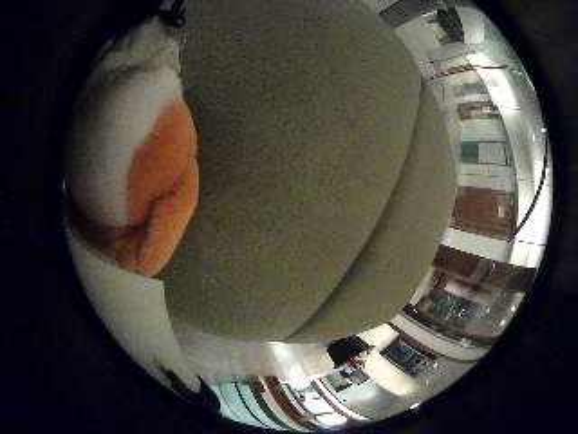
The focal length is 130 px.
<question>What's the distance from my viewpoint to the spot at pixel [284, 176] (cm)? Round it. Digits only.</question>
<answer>10</answer>
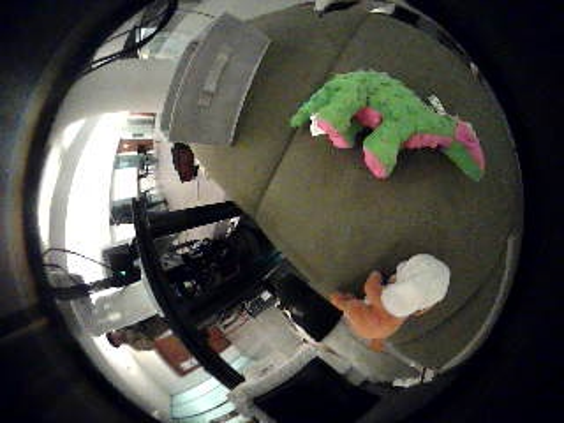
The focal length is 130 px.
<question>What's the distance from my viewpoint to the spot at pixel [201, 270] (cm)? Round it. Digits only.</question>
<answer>55</answer>
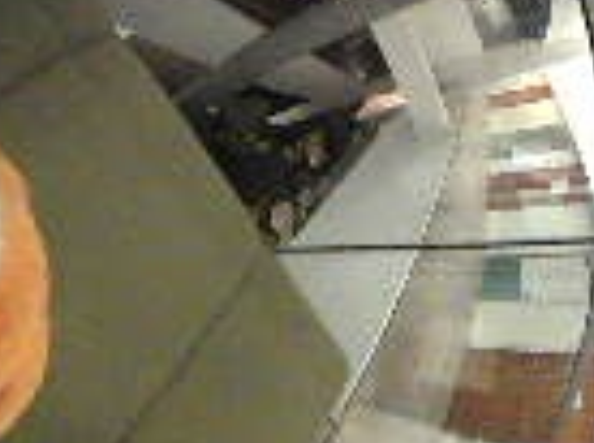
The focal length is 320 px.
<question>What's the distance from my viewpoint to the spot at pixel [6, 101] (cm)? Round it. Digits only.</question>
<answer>36</answer>
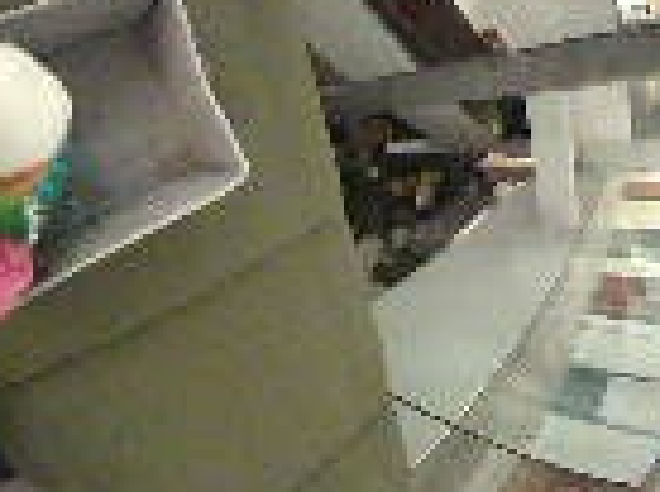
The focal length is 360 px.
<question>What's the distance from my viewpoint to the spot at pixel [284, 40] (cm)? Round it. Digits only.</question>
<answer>56</answer>
